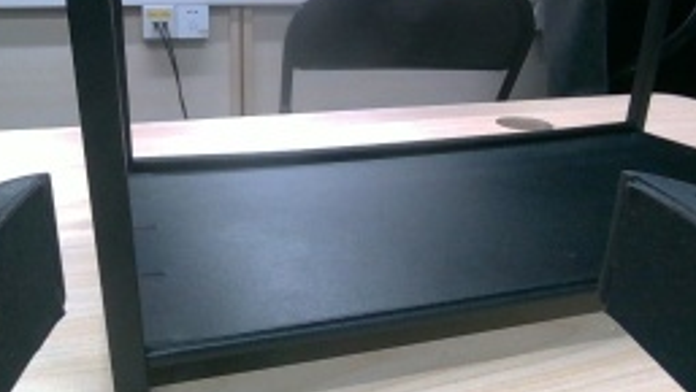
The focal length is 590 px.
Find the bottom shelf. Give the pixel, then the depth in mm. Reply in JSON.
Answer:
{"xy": [348, 225], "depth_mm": 261}

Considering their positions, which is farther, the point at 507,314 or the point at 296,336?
the point at 507,314

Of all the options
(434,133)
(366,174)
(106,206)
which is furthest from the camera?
(434,133)

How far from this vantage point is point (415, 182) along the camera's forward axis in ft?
1.04

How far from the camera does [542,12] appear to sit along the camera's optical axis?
5.268 feet

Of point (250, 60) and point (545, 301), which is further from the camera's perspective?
point (250, 60)

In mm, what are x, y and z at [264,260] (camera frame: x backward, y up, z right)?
(-225, -25, -33)

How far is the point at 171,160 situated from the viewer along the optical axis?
0.32m

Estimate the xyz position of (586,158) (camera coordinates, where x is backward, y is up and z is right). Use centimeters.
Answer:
(-37.4, 2.4, 14.2)

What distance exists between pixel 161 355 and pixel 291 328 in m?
0.04

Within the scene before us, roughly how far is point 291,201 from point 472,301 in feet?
0.36

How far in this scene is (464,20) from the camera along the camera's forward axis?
98.3 centimetres

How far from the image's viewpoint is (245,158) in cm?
33.4

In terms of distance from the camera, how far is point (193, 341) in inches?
6.69

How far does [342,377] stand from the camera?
18.2 cm

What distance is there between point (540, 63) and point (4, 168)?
158.3 cm

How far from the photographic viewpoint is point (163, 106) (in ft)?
4.96

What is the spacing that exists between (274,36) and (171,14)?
28.6 centimetres
